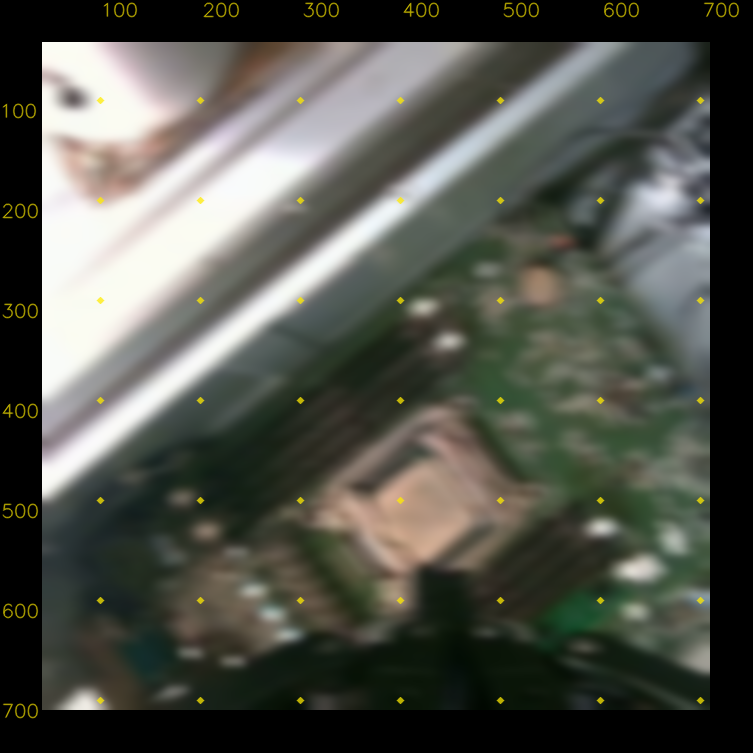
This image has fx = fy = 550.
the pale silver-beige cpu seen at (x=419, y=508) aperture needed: 4 centimeters
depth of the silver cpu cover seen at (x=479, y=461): 27 centimeters
